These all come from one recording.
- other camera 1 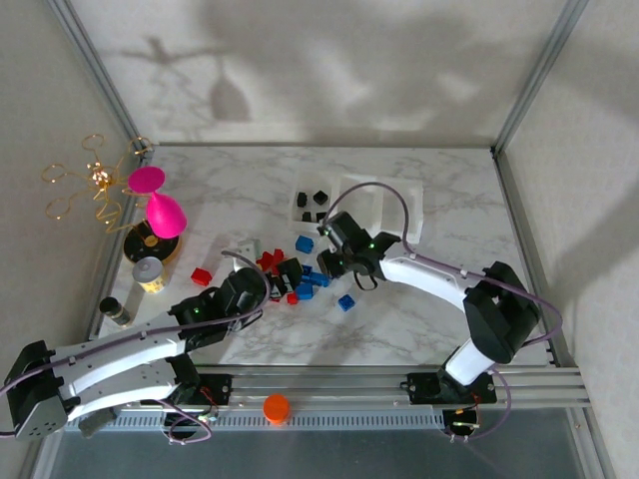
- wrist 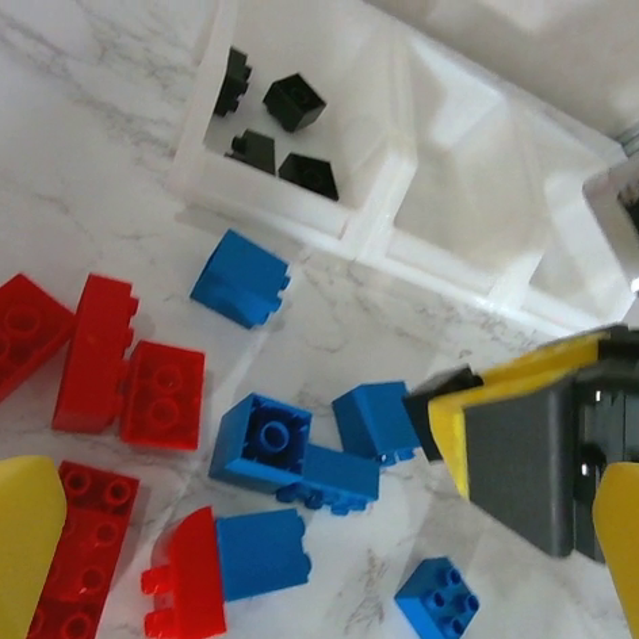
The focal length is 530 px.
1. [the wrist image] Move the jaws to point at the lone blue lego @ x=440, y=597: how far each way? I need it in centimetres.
Right by 5.7 cm, down by 17.9 cm
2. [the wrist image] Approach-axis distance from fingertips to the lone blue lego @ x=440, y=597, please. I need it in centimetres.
Roughly 9.5 cm
